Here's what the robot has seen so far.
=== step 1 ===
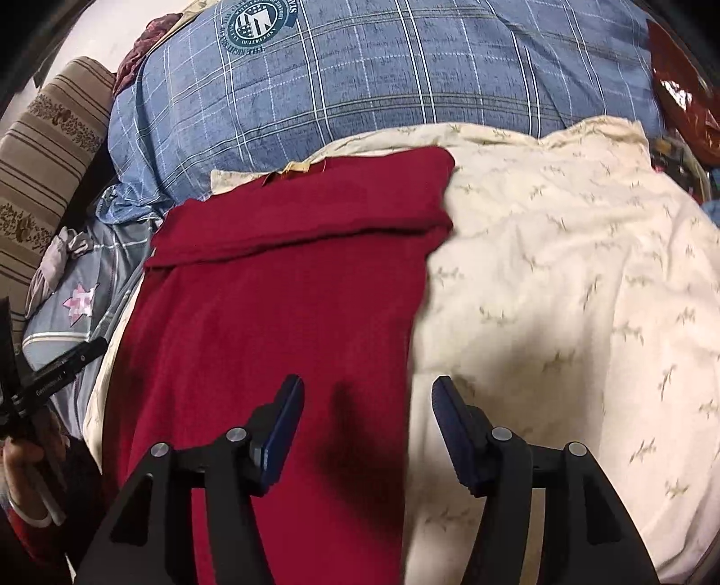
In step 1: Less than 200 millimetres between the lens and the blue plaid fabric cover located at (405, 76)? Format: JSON {"value": false}
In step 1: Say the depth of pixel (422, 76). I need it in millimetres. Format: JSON {"value_mm": 278}
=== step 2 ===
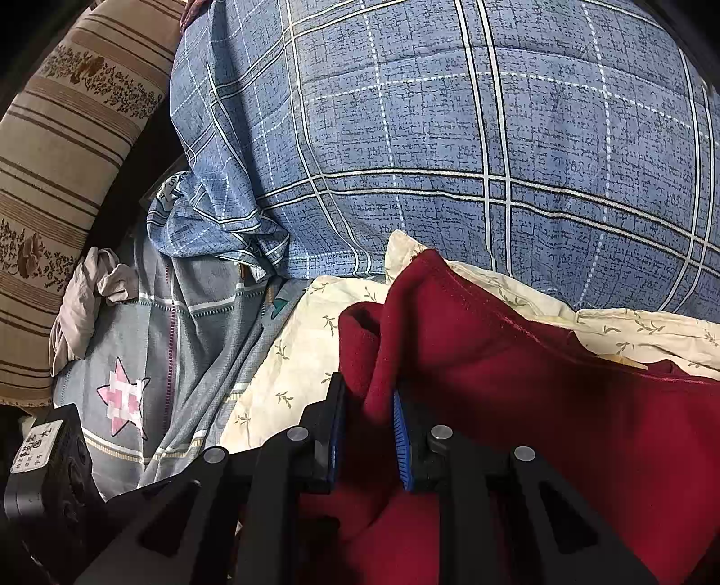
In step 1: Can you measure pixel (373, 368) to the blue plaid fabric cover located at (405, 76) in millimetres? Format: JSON {"value_mm": 387}
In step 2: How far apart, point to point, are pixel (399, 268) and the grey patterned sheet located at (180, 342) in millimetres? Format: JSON {"value_mm": 270}
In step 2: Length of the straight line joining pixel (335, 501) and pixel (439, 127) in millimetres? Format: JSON {"value_mm": 224}
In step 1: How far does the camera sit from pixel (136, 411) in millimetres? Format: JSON {"value_mm": 174}
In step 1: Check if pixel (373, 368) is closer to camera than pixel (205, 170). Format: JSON {"value": true}
